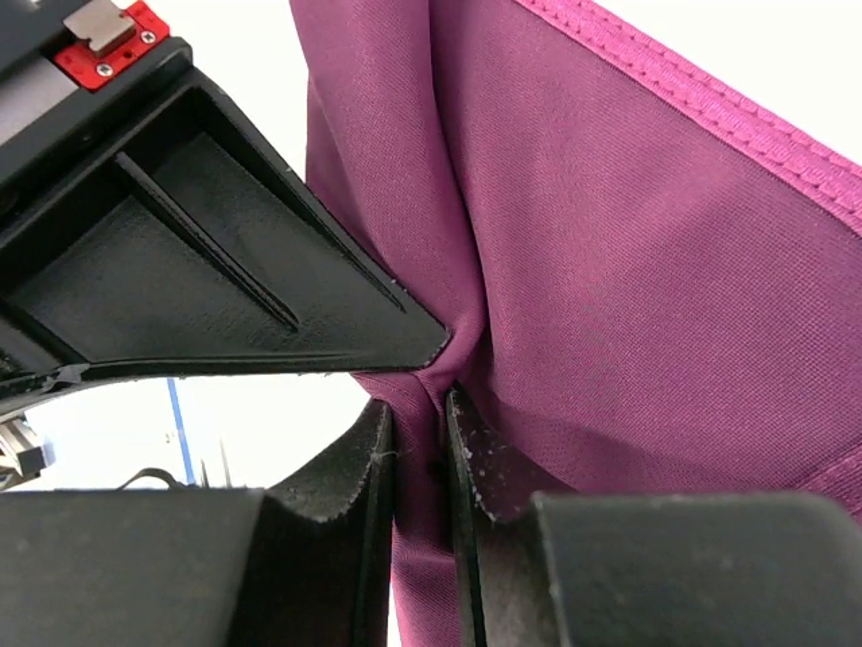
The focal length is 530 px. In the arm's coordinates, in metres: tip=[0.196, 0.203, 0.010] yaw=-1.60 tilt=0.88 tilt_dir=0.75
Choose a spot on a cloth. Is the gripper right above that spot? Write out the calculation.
Cloth: at (633, 248)
Spot straight below the gripper: (436, 391)
Gap right in the picture ≈ 0.053 m
Gap up in the picture ≈ 0.047 m
Picture right, in the arm's axes = (cos(yaw), sin(yaw)) = (cos(-1.60), sin(-1.60)) = (-0.029, -1.000)
Picture up, in the arm's axes = (-sin(yaw), cos(yaw)) = (1.000, -0.029)
Move = gap right × picture right + gap up × picture up = 0.053 × (-0.029, -1.000) + 0.047 × (1.000, -0.029) = (0.045, -0.054) m
Goal = tip + move = (0.196, 0.203) + (0.045, -0.054) = (0.241, 0.149) m
Distance to move = √(0.045² + (-0.054)²) = 0.070 m
Lined up (within 0.02 m)? 0.070 ≥ 0.02, so no
